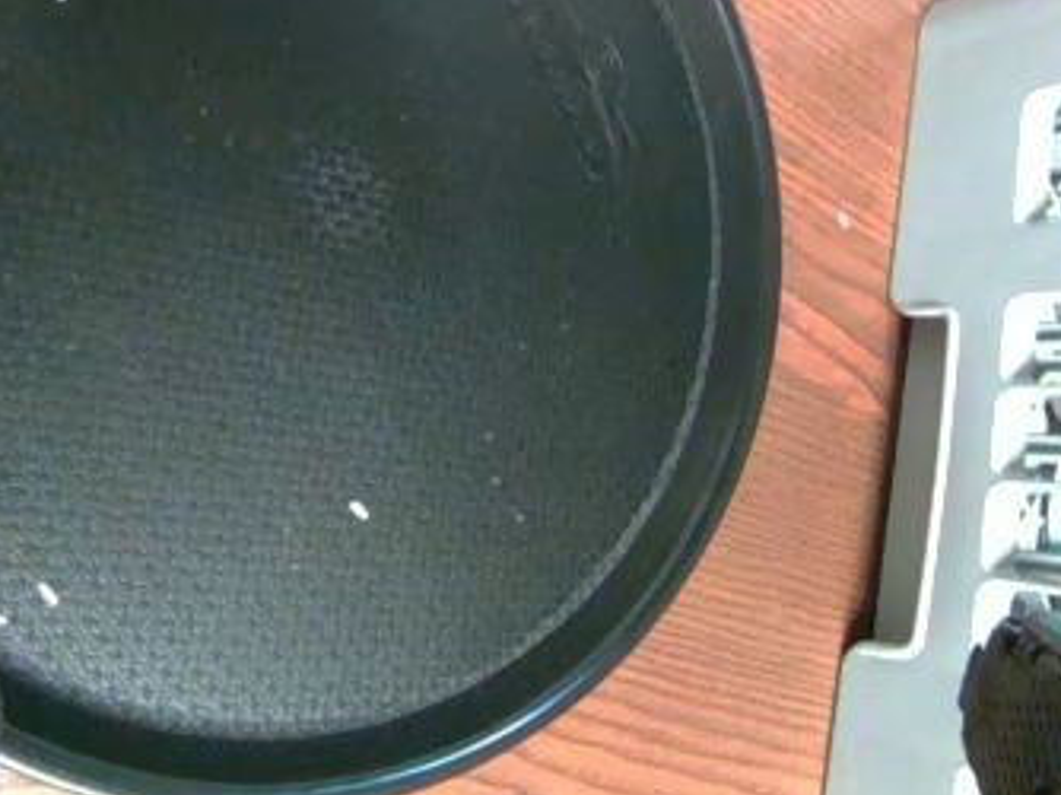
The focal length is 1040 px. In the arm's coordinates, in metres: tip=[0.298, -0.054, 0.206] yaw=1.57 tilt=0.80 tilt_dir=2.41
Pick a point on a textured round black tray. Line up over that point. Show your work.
Textured round black tray: at (198, 205)
Where the gripper would land: (19, 508)
Gap right in the image ~ 0.044 m
Gap up in the image ~ 0.086 m
Image right, in the arm's axes = (cos(yaw), sin(yaw)) = (cos(1.57), sin(1.57)) = (0.001, 1.000)
Image up, in the arm's axes = (-sin(yaw), cos(yaw)) = (-1.000, 0.001)
Move = gap right * image right + gap up * image up = 0.044 * (0.001, 1.000) + 0.086 * (-1.000, 0.001) = (-0.086, 0.044) m
New position = tip + move = (0.298, -0.054) + (-0.086, 0.044) = (0.212, -0.010) m
Length of the move = sqrt((-0.086)**2 + 0.044**2) = 0.097 m
Already lined up (within 0.02 m)? 0.097 >= 0.02, so no
